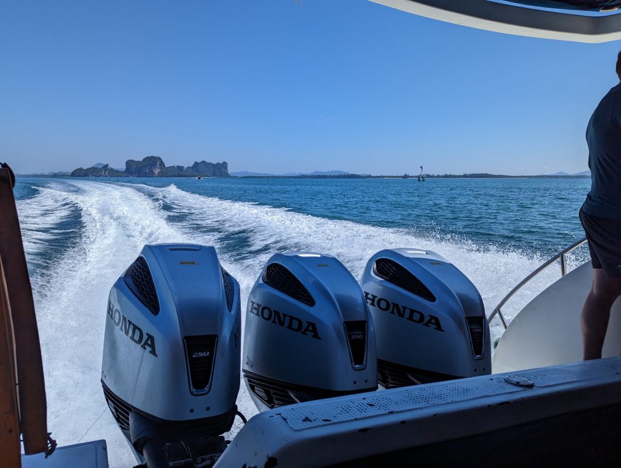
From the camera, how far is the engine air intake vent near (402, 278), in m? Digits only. 3.049
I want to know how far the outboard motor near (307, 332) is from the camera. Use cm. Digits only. 266.0
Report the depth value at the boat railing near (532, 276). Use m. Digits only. 3.632
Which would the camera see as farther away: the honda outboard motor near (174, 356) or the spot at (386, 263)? spot at (386, 263)
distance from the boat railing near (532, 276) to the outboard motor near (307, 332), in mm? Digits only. 1733
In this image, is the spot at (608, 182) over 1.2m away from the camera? yes
